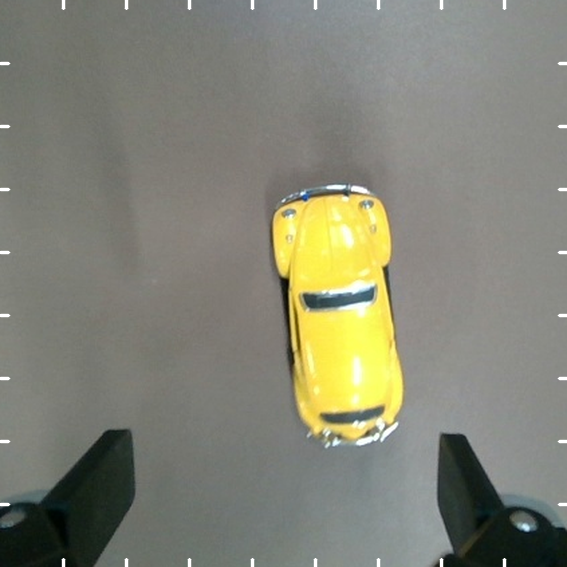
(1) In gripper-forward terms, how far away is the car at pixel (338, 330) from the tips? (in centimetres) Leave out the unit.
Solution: 3.6
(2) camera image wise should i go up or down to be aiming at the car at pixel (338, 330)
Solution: up
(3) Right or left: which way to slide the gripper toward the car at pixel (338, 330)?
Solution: right
